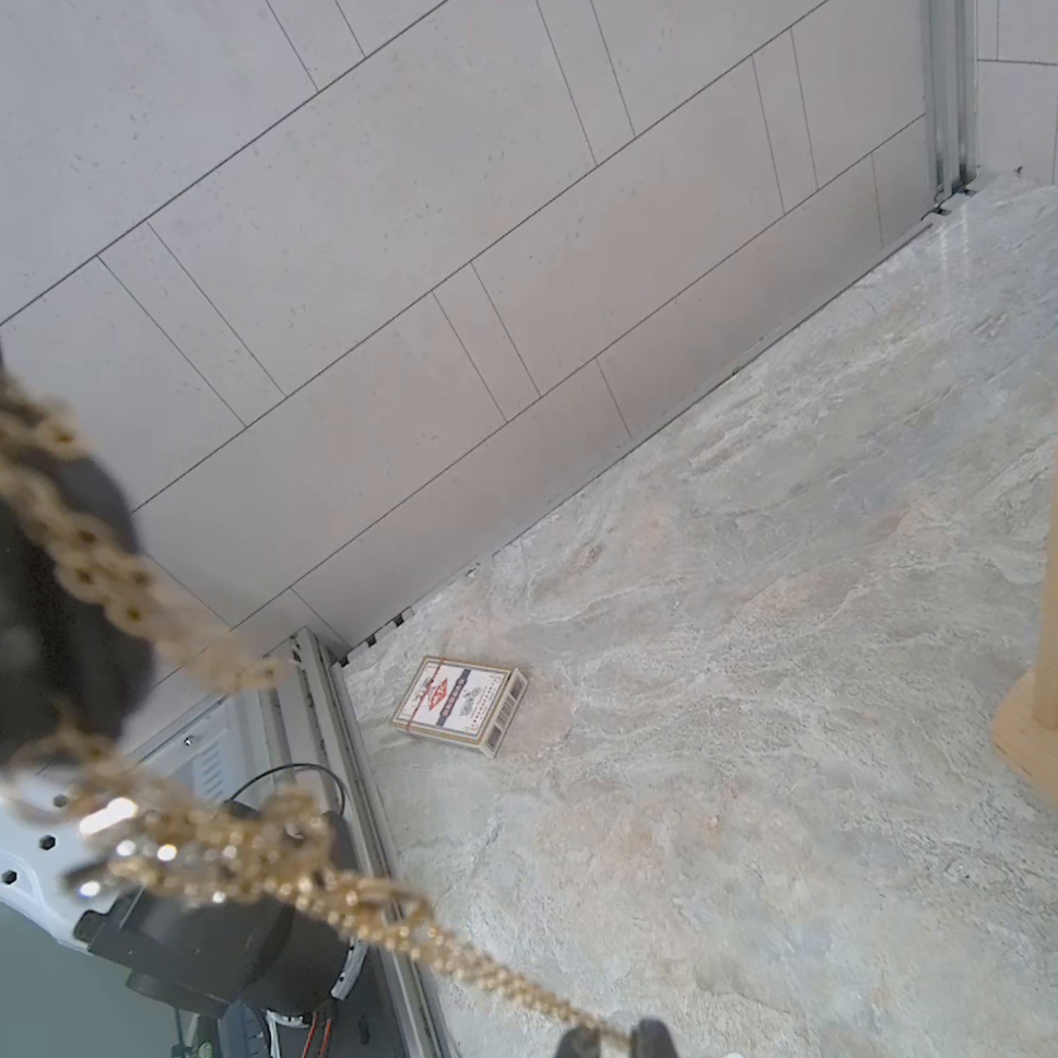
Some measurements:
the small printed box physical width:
58 mm
